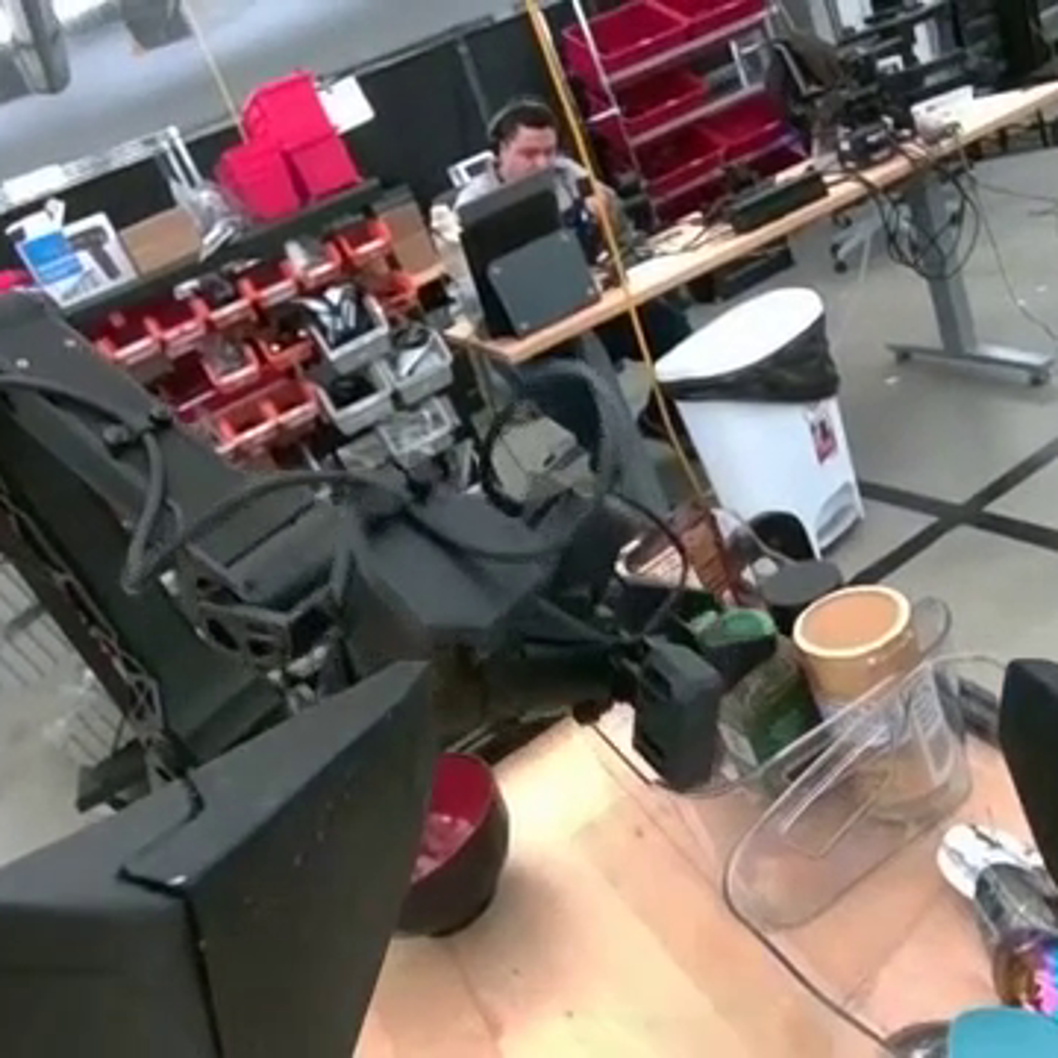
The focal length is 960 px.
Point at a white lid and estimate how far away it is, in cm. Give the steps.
Pixel: (747, 336)
Endpoints: (658, 378), (818, 298)
Span in pixels = sqrt((818 - 658)^2 + (378 - 298)^2) = 179 px
Actual span: about 44.6 cm
Depth = focal length * actual span / span in pixels = 960 * 44.6 / 179 = 239.2 cm
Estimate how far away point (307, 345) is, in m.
2.179
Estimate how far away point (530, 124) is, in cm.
280.1
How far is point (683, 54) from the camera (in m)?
4.721
